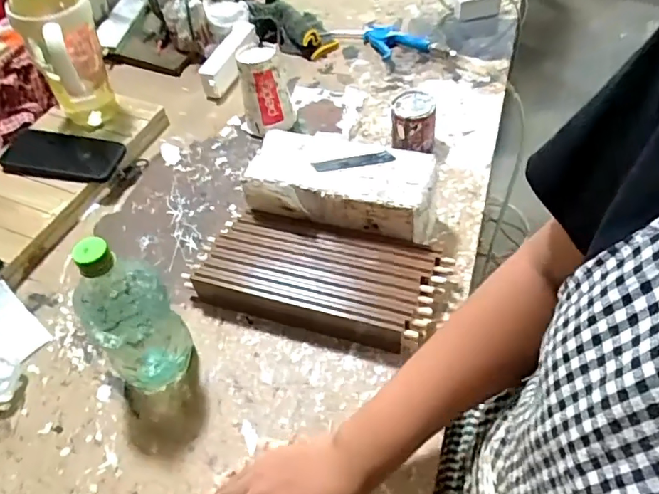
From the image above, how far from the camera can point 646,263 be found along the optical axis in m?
0.221

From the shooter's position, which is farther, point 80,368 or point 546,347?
point 80,368

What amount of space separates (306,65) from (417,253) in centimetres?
58.3

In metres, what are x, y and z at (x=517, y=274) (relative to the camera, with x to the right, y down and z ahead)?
(0.147, 0.022, 0.413)

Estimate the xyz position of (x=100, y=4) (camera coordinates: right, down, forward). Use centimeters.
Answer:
(-49.5, -52.4, 113.6)

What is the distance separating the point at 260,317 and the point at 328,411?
0.148 metres

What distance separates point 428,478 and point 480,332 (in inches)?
6.96

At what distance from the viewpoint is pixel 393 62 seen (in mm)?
1007

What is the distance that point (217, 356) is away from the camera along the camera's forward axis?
2.012ft

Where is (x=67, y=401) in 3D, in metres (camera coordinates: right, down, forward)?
(-0.295, 0.174, 0.592)

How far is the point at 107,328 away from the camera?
1.570 ft

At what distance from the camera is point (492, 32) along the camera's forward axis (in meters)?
1.074

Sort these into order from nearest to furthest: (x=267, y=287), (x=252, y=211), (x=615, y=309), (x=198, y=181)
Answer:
(x=615, y=309)
(x=267, y=287)
(x=252, y=211)
(x=198, y=181)

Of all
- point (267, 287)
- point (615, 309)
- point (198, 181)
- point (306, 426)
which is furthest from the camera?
point (198, 181)

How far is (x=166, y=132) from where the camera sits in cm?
91.0

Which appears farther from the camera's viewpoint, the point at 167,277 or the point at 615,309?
the point at 167,277

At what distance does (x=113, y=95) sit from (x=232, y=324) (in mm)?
503

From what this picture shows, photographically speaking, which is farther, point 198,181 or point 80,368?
point 198,181

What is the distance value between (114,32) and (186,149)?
0.468 m

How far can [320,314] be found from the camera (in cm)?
58.4

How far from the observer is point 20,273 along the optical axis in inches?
27.75

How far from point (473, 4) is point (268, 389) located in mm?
909

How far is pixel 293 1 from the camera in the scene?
4.401ft
